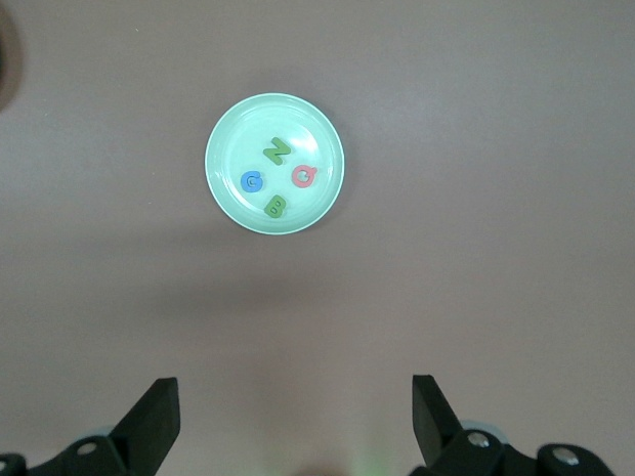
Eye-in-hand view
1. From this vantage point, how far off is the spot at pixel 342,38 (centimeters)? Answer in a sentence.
Looking through the camera, the spot at pixel 342,38 is about 55.2 cm away.
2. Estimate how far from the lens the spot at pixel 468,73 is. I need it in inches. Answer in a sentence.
The camera sees the spot at pixel 468,73 at a depth of 21.9 in.
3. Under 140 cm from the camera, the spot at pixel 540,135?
yes
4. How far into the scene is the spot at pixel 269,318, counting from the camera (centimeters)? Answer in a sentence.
In camera coordinates, the spot at pixel 269,318 has a depth of 63.4 cm.
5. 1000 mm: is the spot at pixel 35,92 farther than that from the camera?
no
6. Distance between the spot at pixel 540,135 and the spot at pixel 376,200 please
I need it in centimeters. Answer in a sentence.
The spot at pixel 376,200 lies at a distance from the spot at pixel 540,135 of about 25.4 cm.
